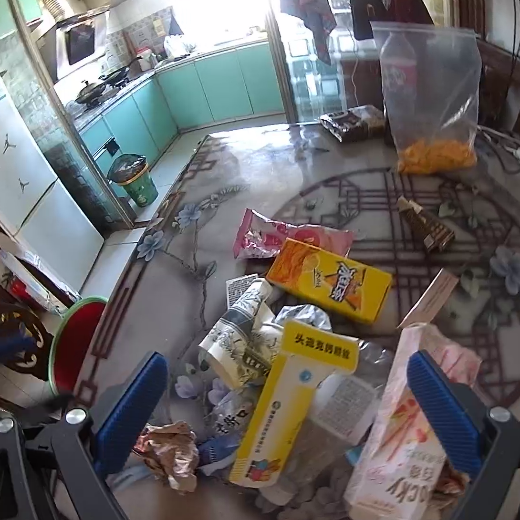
Of the green bin near column 128, row 171 and the pink foil wrapper near column 261, row 236, the one with the larger depth is the green bin.
In this image, the depth of the yellow drink carton near column 338, row 283 is roughly 31.0cm.
In reality, the yellow drink carton near column 338, row 283 is 5.9cm wide.
